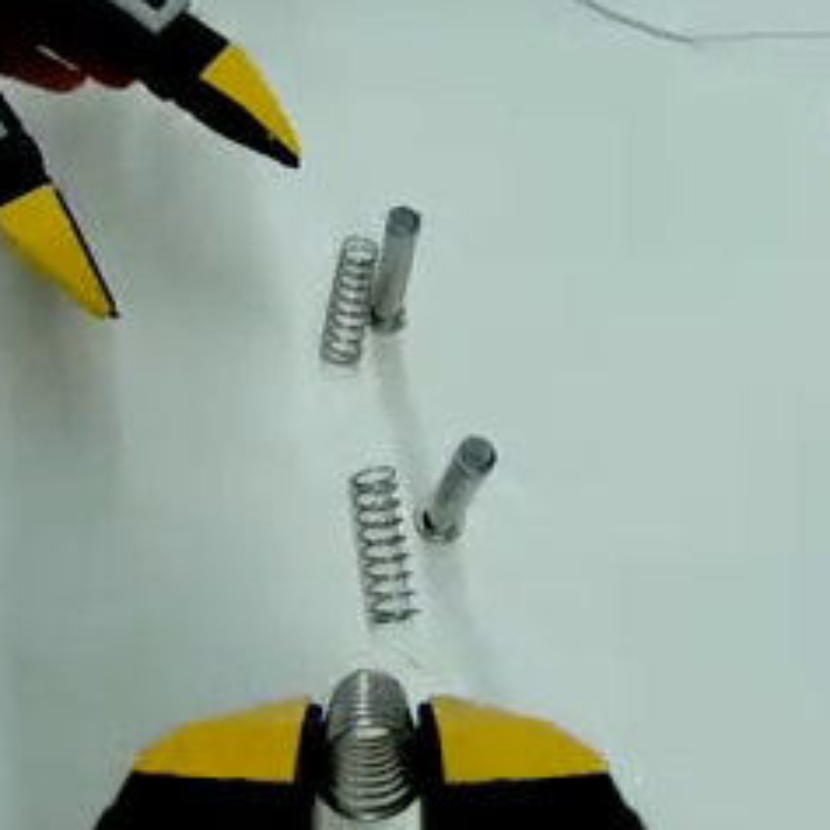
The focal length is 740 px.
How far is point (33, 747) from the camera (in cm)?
19.4
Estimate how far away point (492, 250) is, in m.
0.314
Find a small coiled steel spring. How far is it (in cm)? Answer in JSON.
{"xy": [376, 495], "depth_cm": 25.1}
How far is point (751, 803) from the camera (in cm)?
20.1
